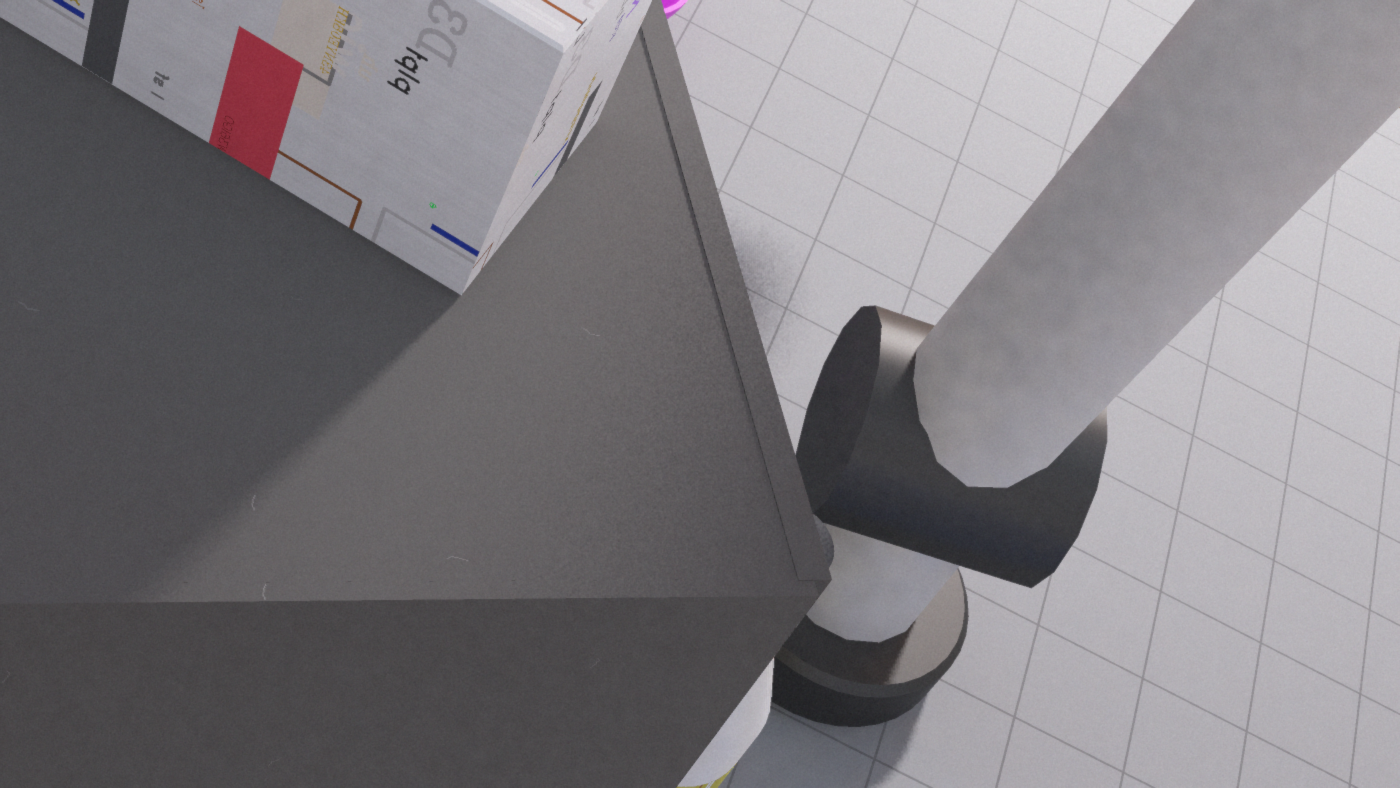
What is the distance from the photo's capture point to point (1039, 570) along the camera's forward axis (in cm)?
84.8

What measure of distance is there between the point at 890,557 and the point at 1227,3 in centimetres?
31.0

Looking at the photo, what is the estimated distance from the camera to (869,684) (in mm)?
906

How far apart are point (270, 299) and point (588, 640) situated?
9.4 cm

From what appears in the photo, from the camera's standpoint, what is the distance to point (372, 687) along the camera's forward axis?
416 millimetres

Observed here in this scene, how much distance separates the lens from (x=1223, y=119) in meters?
0.65

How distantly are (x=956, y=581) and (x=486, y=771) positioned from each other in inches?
20.68

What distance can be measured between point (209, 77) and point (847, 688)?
0.54m

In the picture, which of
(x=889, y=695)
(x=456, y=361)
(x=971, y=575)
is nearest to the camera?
(x=456, y=361)

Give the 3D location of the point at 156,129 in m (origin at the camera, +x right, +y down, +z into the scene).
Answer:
(-0.114, -0.055, 0.439)

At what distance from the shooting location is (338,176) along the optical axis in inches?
16.99

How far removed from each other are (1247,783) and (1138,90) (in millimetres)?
437

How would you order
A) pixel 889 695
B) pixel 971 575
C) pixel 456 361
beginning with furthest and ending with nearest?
1. pixel 971 575
2. pixel 889 695
3. pixel 456 361

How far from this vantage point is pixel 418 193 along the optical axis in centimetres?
42.6

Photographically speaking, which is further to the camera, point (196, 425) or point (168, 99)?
point (168, 99)

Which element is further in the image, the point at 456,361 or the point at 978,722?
the point at 978,722

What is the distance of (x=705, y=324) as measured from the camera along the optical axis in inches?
18.14

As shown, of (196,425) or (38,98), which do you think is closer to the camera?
(196,425)

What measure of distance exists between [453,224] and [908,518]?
434 mm

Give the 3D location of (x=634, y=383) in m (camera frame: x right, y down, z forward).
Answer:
(-0.014, -0.002, 0.443)

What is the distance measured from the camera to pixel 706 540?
42.5 centimetres

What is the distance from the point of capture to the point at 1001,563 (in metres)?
0.85

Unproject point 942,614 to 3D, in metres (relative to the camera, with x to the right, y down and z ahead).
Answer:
(0.109, 0.099, 0.944)
